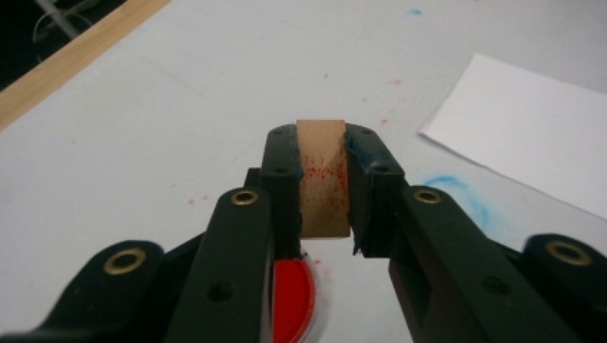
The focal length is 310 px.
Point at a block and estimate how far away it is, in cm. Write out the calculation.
Pixel: (324, 177)
Endpoints: (321, 121), (326, 238)
Apparent size = √((326 − 321)² + (238 − 121)²) = 117 px
Real size ≈ 4.0 cm
Distance from the camera = focal length × real size / apparent size = 310 × 4.0 / 117 = 10.6 cm
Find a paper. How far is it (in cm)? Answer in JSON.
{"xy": [530, 129], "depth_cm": 23.1}
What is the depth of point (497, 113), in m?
0.241
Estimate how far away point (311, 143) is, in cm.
10.7
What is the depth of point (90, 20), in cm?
141.4
